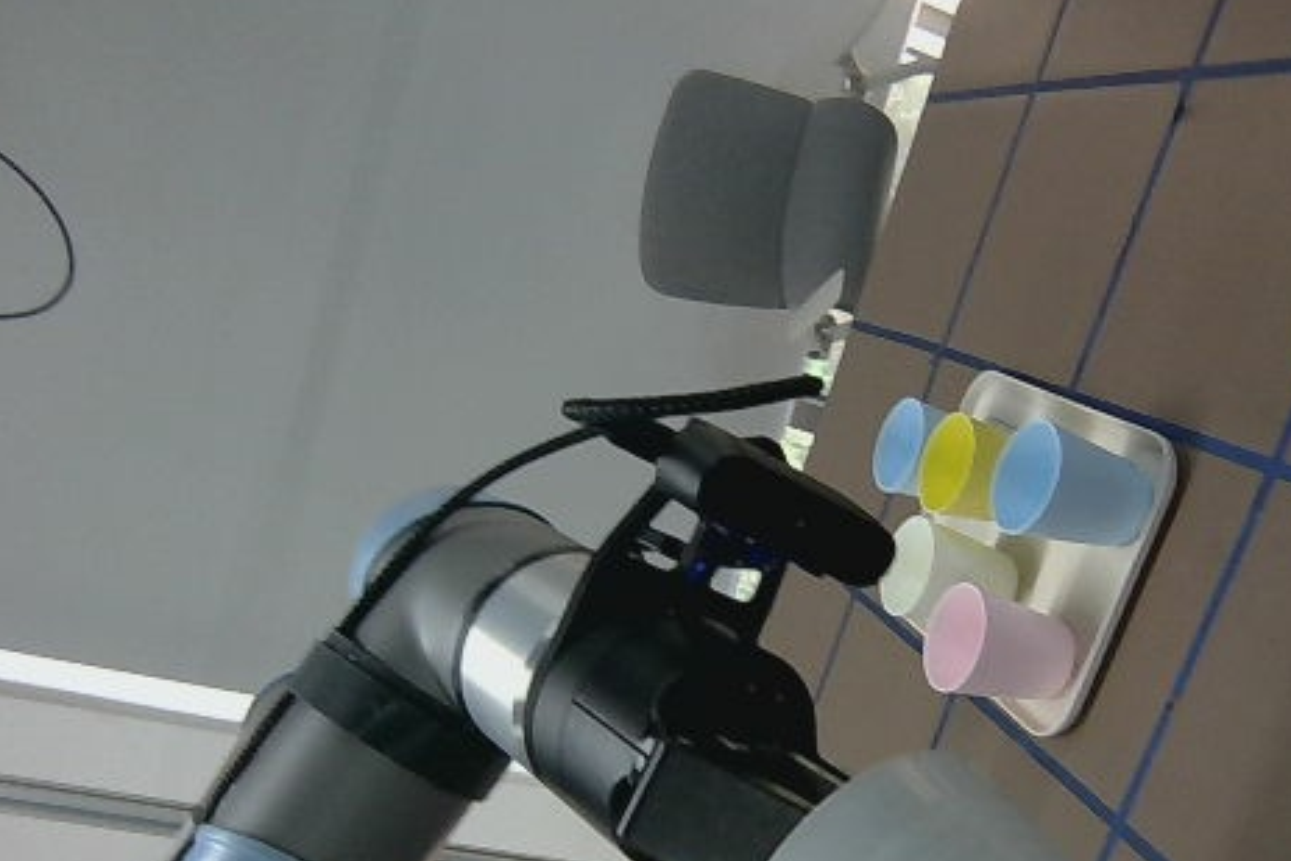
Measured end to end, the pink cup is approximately 10.0 cm.
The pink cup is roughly 6.4 cm across.
